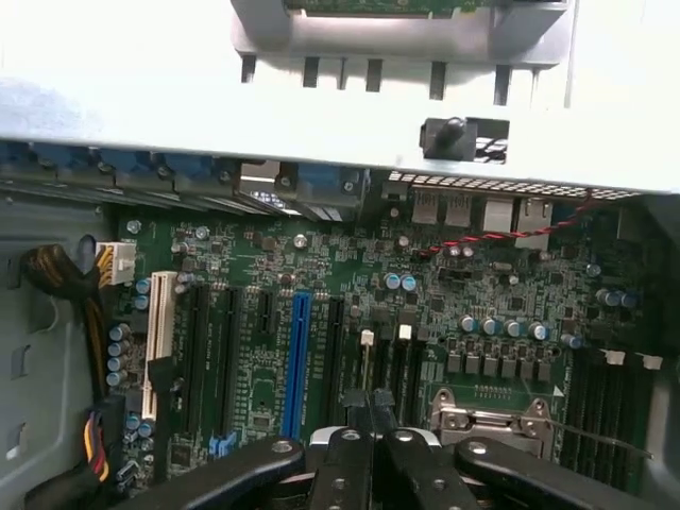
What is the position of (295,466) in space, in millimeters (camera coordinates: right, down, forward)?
(-9, 44, 89)

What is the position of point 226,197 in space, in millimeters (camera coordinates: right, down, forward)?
(-39, -22, 146)

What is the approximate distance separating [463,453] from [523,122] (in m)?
0.075

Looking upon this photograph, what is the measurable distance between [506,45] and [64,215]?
0.877 ft

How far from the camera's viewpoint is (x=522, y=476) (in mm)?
83

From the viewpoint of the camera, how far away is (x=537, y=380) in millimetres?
245

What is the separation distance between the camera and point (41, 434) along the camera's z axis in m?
0.213

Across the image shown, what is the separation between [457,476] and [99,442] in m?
0.214

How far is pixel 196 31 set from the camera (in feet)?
0.852

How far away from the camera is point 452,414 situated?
0.791ft

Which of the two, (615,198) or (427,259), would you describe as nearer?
(615,198)

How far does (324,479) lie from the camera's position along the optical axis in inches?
3.18

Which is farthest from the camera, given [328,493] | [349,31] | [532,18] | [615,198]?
[349,31]

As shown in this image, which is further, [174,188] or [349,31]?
[349,31]

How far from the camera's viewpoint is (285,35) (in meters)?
0.253

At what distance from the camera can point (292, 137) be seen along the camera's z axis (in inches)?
3.74

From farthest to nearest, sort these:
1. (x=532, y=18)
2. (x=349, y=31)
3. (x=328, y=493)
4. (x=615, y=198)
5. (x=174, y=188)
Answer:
(x=349, y=31) → (x=532, y=18) → (x=615, y=198) → (x=174, y=188) → (x=328, y=493)

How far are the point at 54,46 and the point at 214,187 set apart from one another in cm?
21.8

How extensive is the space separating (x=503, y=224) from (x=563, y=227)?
0.052 meters

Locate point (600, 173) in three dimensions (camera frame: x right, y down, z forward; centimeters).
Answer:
(5.9, -1.9, 9.3)

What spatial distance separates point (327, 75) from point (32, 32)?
0.190 m

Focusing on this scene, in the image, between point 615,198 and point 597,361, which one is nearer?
point 615,198

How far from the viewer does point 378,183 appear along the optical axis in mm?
210
